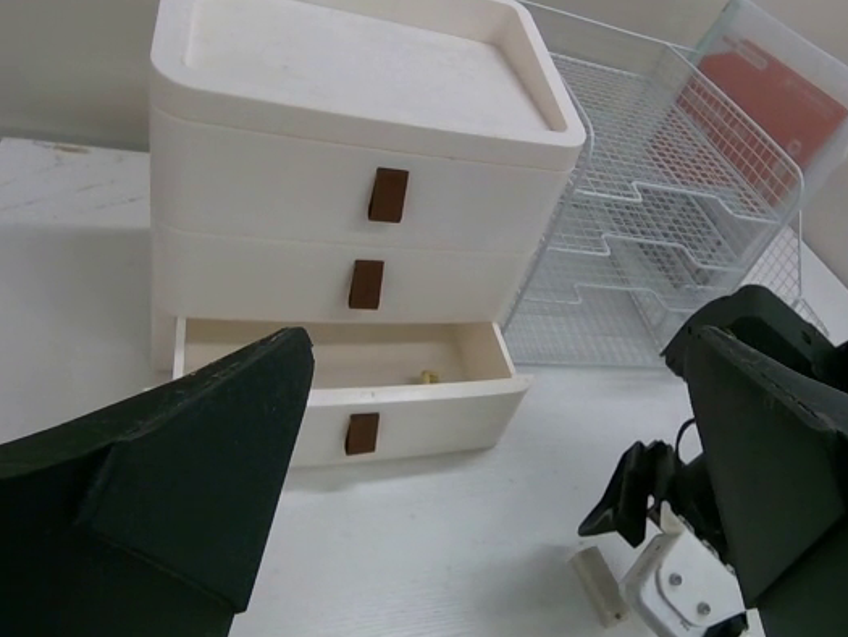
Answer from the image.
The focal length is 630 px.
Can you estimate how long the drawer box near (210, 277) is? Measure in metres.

Roughly 0.254 metres.

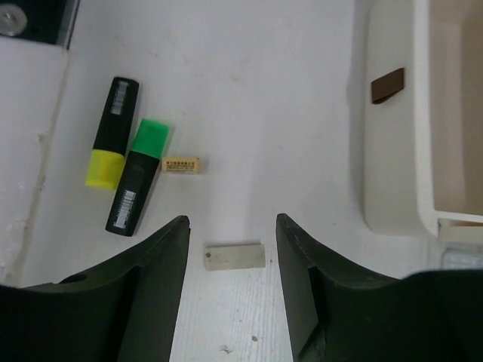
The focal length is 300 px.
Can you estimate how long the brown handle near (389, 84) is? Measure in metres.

Roughly 0.032 metres.

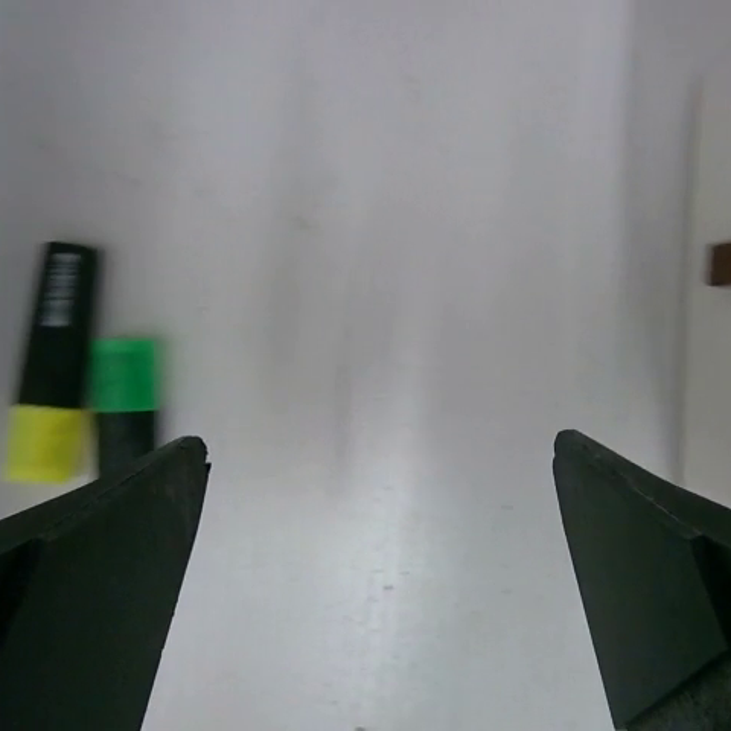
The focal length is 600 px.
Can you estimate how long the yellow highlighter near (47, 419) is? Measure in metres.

Roughly 0.104 metres.

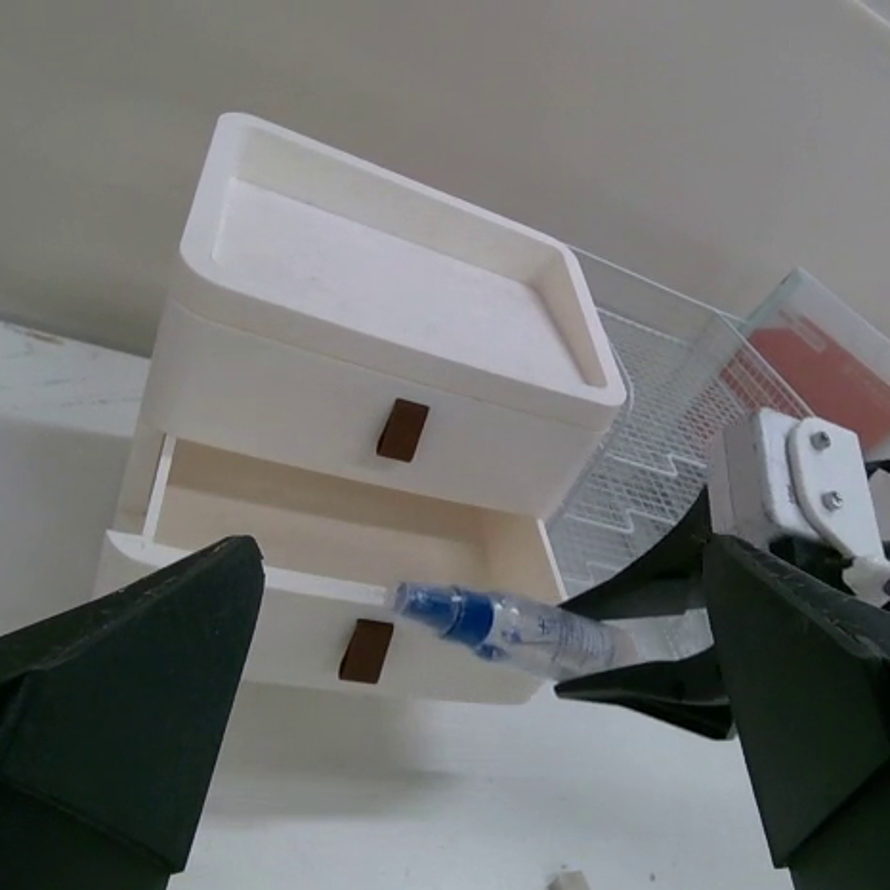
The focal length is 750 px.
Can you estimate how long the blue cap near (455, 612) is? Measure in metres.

Roughly 0.040 metres.

